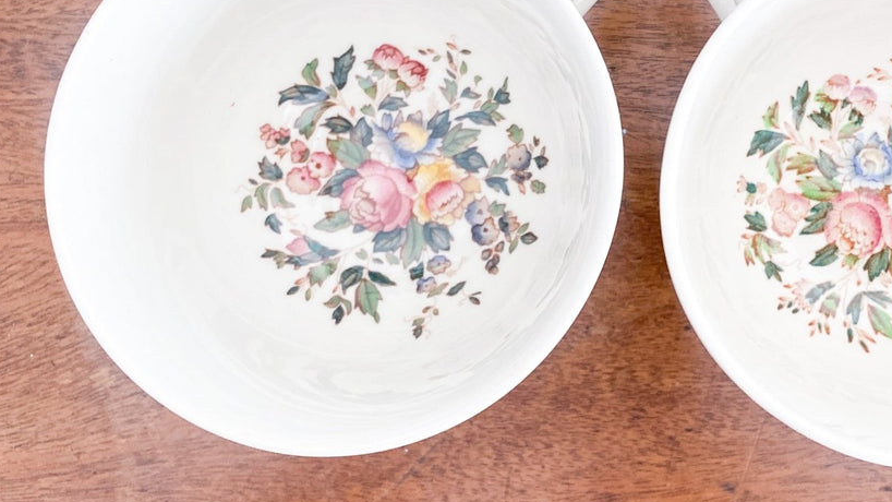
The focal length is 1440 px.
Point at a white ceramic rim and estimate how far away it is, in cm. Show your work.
Position in the image: (340, 434)
Edges: (43, 165), (610, 236)
Apparent size = √((610 − 43)² + (236 − 165)²) = 571 px
Real size ≈ 8.9 cm
Depth = focal length × real size ÷ apparent size = 1440 × 8.9 ÷ 571 = 22.4 cm
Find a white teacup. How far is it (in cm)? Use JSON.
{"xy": [344, 158], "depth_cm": 26.9}
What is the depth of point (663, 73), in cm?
26.5
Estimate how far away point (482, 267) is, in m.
0.266
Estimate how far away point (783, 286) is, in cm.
26.8
